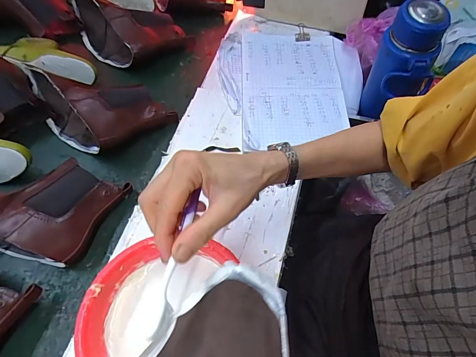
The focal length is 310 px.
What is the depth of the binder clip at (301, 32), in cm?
70.4
